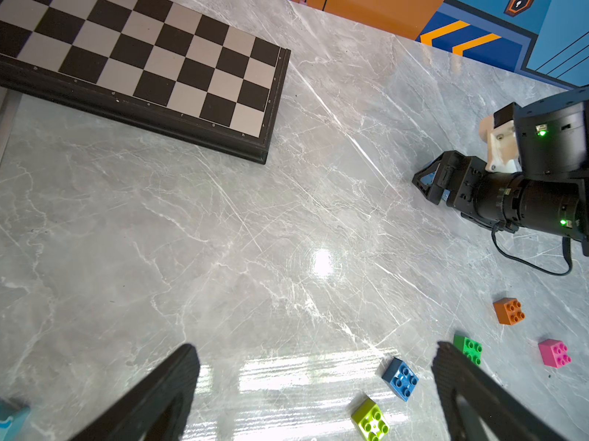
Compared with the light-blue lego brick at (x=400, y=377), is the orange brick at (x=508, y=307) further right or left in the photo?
Right
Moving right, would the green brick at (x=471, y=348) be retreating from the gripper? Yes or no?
Yes
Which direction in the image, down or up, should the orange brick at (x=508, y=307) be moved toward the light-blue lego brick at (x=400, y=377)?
Down
